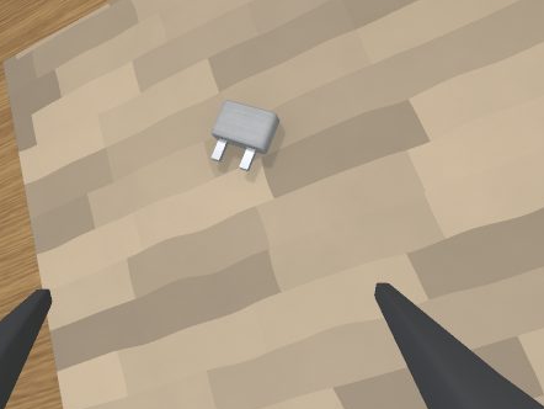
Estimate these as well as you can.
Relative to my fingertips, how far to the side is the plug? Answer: right 2.1 cm
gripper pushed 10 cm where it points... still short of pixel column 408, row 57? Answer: yes
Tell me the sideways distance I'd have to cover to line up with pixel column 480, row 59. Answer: right 16.6 cm
